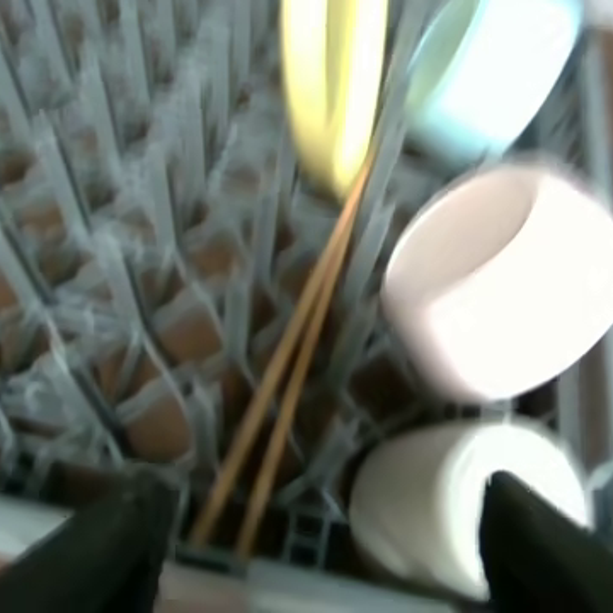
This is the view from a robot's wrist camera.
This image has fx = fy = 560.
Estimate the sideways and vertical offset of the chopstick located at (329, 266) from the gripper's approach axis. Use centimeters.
right: 0.7cm, then down: 3.8cm
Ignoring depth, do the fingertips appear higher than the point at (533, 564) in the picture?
yes
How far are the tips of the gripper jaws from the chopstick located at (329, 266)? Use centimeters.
approximately 20.8cm
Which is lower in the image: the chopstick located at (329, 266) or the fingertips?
the fingertips
